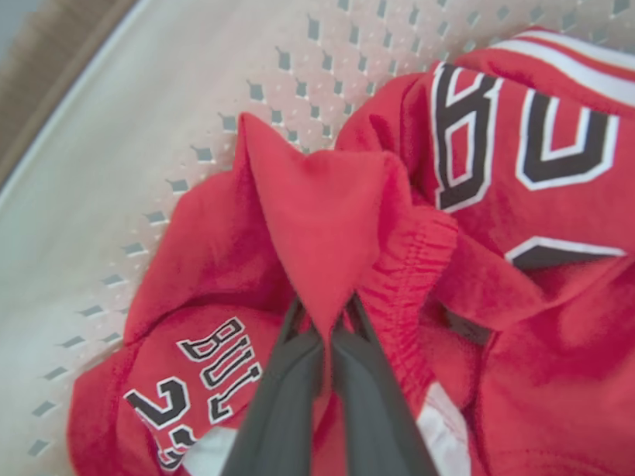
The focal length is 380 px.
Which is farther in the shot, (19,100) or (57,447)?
(57,447)

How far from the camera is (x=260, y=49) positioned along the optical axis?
0.136m

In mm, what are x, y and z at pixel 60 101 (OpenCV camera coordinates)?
(-68, -36, 102)

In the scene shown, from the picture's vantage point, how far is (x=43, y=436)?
14.9 cm

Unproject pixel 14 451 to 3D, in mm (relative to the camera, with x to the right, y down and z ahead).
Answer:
(-116, 82, 138)

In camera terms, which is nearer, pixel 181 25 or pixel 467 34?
pixel 181 25

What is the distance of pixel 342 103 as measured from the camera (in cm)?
17.5

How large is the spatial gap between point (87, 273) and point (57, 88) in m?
0.074

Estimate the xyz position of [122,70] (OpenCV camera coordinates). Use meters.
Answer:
(-0.055, -0.047, 0.108)

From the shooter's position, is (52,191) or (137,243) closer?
(52,191)

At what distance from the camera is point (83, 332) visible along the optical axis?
16.0 cm

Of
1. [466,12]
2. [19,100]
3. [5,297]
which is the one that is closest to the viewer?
[19,100]

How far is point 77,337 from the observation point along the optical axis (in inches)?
6.25

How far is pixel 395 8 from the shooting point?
0.497 feet

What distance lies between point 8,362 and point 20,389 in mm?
15

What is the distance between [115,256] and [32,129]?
0.210ft

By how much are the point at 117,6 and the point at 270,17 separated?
49 mm

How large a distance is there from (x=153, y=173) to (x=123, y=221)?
22 mm

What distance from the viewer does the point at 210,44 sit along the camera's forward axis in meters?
0.122

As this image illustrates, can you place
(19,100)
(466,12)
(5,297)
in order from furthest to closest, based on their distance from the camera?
(466,12) → (5,297) → (19,100)

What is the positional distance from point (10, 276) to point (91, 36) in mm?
79

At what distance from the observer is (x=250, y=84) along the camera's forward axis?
14.3 centimetres

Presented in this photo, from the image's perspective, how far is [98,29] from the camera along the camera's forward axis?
0.322ft
